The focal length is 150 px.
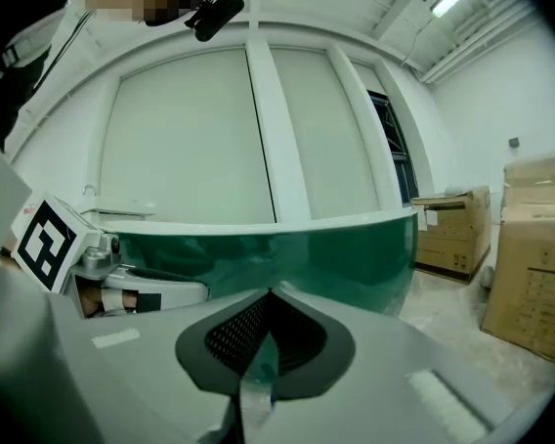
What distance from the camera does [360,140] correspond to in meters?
1.203

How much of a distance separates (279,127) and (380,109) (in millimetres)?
1634

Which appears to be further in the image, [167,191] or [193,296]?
[167,191]

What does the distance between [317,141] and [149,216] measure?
1365 mm

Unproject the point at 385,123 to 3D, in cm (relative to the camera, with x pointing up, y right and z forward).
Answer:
(128.5, 143.5, 148.3)

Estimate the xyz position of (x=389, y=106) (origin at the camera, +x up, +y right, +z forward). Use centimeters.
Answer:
(151.6, 149.1, 137.1)

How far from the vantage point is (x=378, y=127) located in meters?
1.038

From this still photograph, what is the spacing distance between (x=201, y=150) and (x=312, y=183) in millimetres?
900

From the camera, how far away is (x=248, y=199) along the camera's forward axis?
106.0 cm

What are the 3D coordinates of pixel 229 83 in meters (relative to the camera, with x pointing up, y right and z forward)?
(1.279, -0.439, 1.018)

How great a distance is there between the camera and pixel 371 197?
1.210 meters

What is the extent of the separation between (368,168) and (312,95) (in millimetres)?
882

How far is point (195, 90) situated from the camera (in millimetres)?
964

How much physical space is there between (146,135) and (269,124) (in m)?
1.082

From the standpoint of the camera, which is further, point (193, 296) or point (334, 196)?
point (334, 196)

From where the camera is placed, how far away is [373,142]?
1106mm

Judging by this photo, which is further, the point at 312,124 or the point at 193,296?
the point at 312,124

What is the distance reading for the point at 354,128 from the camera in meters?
1.195

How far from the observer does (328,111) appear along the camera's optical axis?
3.785 ft

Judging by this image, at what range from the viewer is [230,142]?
1.033 meters

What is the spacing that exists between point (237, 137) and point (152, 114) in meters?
0.879
